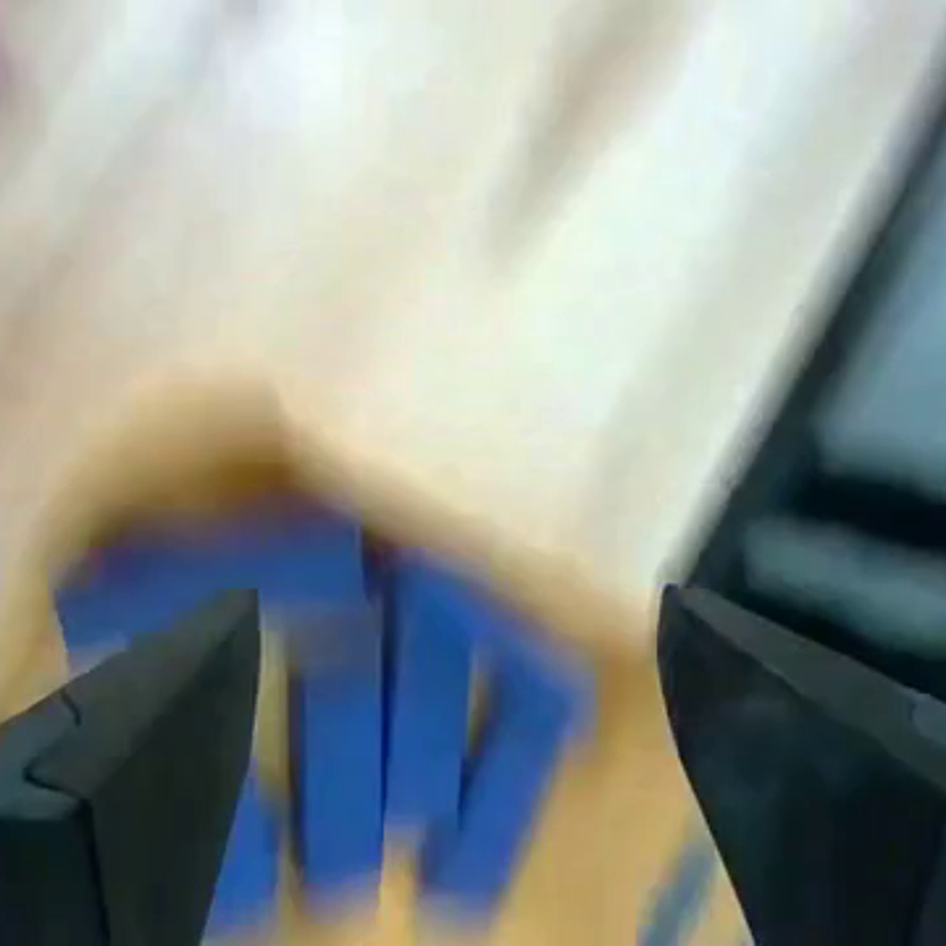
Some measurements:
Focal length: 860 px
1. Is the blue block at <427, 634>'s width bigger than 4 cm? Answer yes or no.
no
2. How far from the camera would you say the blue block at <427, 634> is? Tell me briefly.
The blue block at <427, 634> has a depth from the camera of 24.6 cm.
